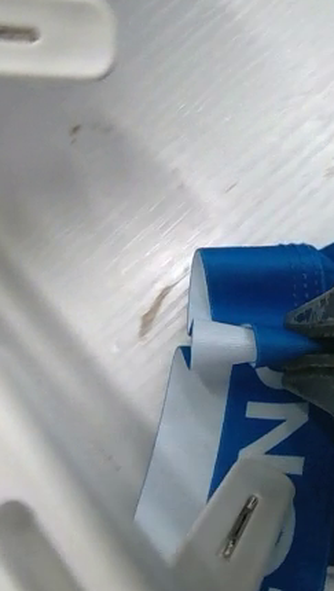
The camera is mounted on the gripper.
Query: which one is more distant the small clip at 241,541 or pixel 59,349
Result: Pixel 59,349
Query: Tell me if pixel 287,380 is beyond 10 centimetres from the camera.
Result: Yes
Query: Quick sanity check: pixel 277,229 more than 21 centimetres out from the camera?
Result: No
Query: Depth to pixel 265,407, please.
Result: 14.8 centimetres
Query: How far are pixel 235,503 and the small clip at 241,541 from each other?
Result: 0.9 centimetres
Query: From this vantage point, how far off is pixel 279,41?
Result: 16.9 centimetres
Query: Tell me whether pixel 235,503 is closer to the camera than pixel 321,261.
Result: Yes
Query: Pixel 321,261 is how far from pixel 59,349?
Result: 7.3 centimetres
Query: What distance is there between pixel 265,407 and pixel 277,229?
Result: 4.7 centimetres
